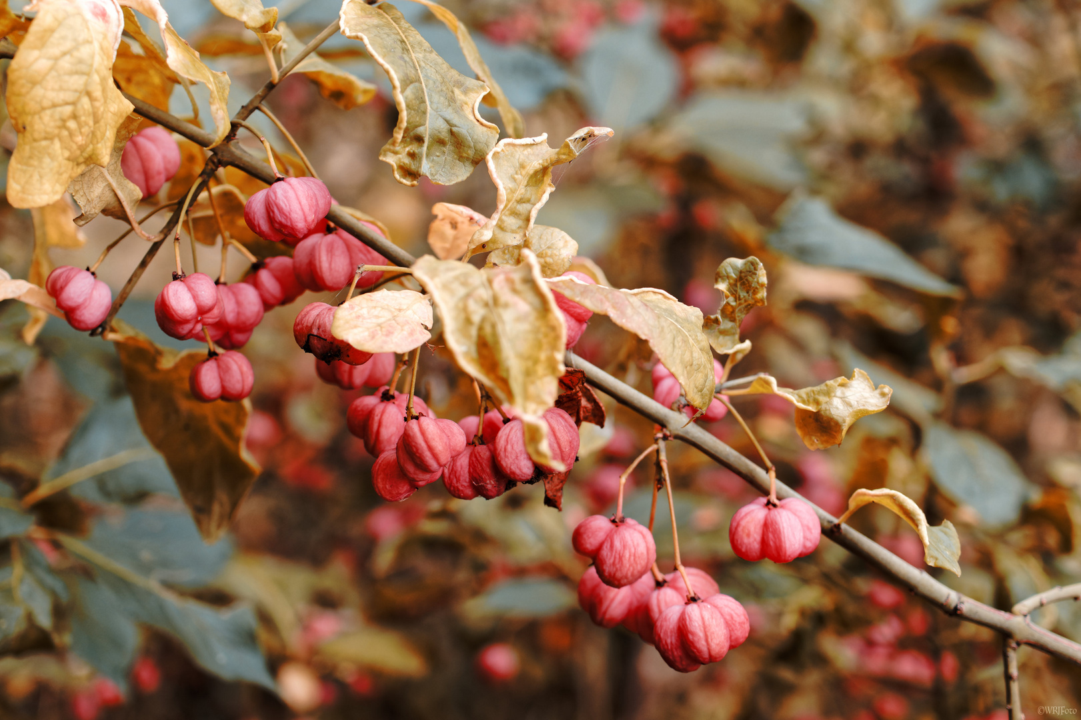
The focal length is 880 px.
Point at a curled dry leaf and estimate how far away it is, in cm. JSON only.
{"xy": [189, 429], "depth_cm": 14.5}
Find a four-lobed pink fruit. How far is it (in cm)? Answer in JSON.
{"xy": [774, 530], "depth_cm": 11.6}
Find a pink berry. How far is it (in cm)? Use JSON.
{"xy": [334, 262], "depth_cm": 11.9}
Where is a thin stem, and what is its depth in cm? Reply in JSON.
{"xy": [673, 516], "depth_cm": 11.6}
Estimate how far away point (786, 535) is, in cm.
11.5
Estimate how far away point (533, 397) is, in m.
0.090
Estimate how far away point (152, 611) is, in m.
0.194
